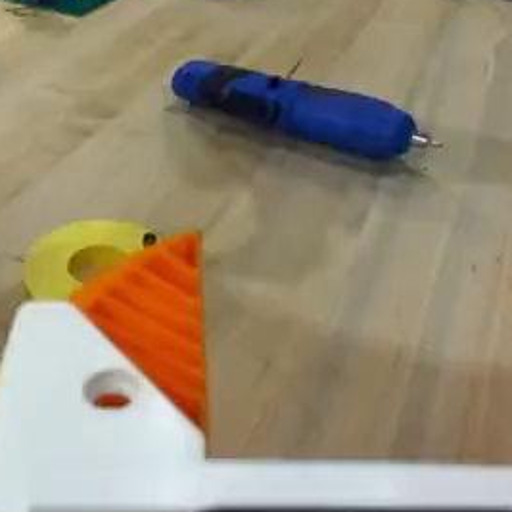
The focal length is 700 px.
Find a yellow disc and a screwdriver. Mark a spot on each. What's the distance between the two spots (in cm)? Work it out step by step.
Yellow disc: at (71, 256), depth ≈ 42.1 cm
Screwdriver: at (348, 121), depth ≈ 53.4 cm
Offset across the image ≈ 21.3 cm
Depth offset = 53.4 - 42.1 = 11.3 cm
Straight-line distance = √(offset across the image² + depth offset²) = √(21.3² + 11.3²) = 24.1 cm
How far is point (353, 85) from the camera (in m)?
0.666
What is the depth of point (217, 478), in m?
0.101
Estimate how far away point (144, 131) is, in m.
0.577
